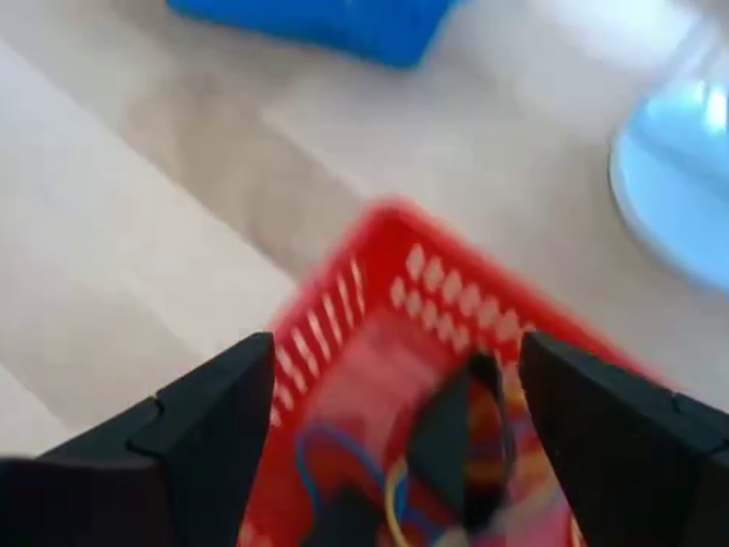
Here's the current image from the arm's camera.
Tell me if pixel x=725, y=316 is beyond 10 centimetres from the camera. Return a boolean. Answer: True
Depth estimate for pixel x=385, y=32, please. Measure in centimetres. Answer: It's about 21.3 centimetres away.
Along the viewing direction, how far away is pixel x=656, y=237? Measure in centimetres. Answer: Roughly 21.2 centimetres.
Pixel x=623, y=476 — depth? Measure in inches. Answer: Depth: 2.9 inches.
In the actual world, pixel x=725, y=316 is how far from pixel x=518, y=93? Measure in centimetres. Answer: It comes to 13.5 centimetres.
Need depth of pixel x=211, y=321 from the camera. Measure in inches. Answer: Depth: 7.5 inches.
